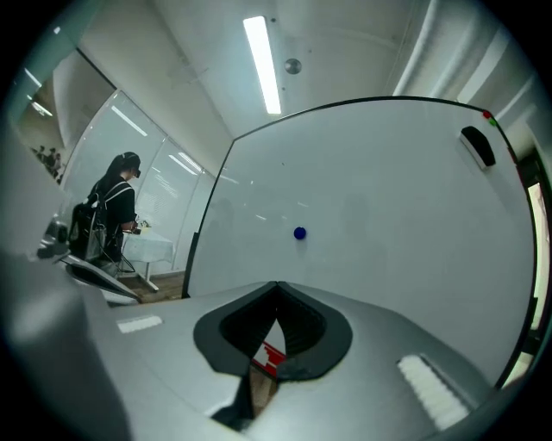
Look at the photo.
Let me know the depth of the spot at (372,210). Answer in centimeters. 23.4 cm, roughly.
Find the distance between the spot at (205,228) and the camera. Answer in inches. Approximately 22.3 in.
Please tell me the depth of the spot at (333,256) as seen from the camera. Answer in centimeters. I'd estimate 25.4 cm.
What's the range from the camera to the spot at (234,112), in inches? That's 86.7 in.
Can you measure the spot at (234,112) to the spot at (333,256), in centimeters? That's roughly 315.9 cm.
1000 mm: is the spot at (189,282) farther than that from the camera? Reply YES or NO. NO
